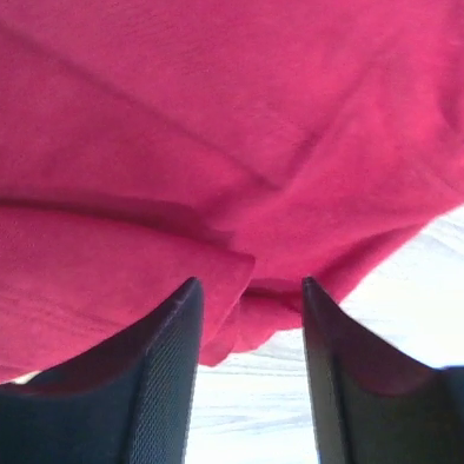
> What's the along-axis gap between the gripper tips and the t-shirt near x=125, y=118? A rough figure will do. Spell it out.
five centimetres
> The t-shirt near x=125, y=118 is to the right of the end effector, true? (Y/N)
N
